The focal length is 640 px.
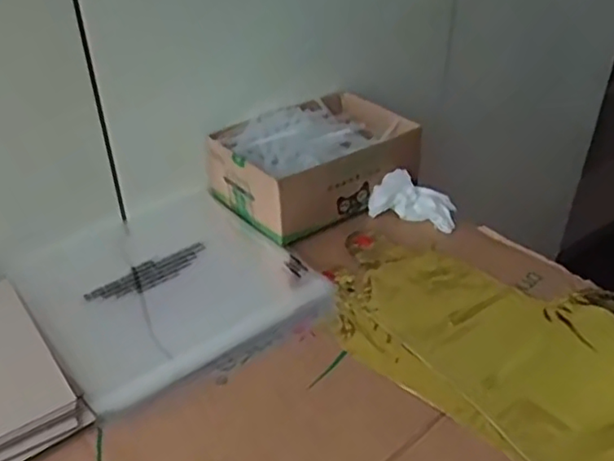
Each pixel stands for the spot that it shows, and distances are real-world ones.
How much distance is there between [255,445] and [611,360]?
271 mm

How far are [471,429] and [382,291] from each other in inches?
5.78

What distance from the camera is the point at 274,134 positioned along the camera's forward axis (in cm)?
63.7

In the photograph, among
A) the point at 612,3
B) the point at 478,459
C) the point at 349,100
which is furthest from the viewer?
the point at 612,3

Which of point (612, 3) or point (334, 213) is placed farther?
point (612, 3)

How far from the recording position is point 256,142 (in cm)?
63.2

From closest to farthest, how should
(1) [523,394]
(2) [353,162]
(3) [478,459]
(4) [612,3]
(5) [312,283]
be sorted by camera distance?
(3) [478,459] < (1) [523,394] < (5) [312,283] < (2) [353,162] < (4) [612,3]

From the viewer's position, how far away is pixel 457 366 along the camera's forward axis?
1.560 feet

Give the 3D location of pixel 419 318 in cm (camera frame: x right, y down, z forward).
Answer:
(9.2, 7.2, 51.6)

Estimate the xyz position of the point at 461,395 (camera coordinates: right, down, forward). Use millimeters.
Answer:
(110, 118, 453)

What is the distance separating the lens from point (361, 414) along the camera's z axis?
1.450ft

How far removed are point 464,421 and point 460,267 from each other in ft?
0.56

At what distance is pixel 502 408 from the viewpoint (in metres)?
0.44

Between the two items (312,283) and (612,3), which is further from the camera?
(612,3)

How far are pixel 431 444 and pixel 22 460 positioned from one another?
27.0cm

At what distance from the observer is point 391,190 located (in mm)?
634

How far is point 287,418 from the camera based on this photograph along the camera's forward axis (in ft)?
1.45

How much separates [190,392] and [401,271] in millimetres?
213

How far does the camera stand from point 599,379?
460 mm

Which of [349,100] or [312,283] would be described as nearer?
[312,283]

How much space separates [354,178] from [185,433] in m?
0.29

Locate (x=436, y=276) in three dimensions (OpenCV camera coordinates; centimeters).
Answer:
(11.5, 4.1, 56.3)

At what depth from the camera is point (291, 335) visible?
1.659 feet
